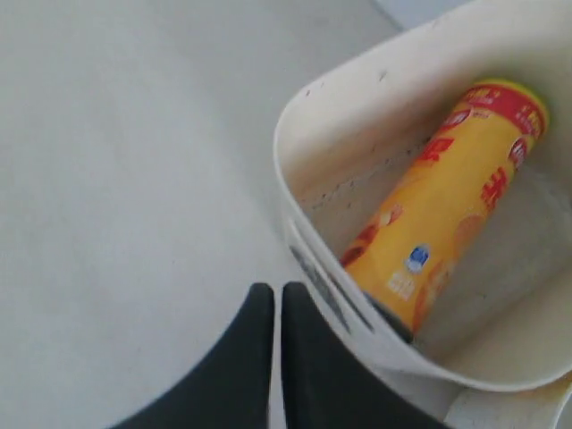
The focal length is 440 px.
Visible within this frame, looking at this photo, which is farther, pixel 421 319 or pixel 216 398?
pixel 421 319

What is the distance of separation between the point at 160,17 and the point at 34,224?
22.7 centimetres

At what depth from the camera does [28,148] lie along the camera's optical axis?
1.217ft

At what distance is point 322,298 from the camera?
0.317m

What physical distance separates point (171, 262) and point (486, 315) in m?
0.231

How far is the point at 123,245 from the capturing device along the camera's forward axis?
34.1 centimetres

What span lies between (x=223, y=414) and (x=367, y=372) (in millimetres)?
27

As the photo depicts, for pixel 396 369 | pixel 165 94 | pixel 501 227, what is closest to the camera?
pixel 396 369

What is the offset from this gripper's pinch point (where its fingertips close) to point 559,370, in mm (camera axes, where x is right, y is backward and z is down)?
(102, -44, 33)

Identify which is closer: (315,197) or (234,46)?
(315,197)

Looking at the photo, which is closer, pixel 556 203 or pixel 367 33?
pixel 556 203

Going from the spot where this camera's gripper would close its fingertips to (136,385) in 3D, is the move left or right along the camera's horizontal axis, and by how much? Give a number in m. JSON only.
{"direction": "left", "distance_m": 0.101}

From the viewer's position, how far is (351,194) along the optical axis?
13.52 inches

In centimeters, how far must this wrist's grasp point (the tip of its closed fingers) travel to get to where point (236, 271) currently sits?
21.8

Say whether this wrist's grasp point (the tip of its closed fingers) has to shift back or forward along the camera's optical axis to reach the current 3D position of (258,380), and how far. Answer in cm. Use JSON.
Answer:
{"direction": "back", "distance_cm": 4.8}

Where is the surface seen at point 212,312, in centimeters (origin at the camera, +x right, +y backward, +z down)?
(-5.3, -32.2, 8.5)

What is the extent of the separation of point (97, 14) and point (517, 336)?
44.0cm

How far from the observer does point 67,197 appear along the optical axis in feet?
1.165

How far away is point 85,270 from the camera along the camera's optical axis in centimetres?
33.3

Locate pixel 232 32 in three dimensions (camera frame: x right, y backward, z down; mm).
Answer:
(-50, -429, -158)

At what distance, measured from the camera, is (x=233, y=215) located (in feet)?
1.155

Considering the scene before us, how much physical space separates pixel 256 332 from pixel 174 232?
26.9 cm

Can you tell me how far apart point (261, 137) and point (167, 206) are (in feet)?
0.327

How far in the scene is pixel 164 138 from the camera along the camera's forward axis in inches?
14.94

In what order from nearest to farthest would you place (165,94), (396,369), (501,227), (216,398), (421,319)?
(216,398) → (421,319) → (396,369) → (501,227) → (165,94)

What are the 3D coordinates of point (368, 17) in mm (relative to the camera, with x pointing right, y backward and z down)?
(84, -441, -178)

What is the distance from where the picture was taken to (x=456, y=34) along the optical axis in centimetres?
26.8
